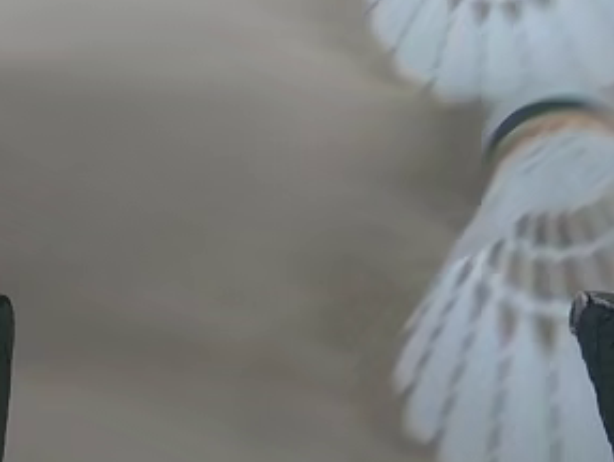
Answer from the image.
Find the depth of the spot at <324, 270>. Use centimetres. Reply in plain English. Approximately 16.5 centimetres.
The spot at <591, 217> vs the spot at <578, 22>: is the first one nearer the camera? yep
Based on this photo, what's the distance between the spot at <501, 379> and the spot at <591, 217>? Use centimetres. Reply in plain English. Roughly 3.5 centimetres in a straight line.
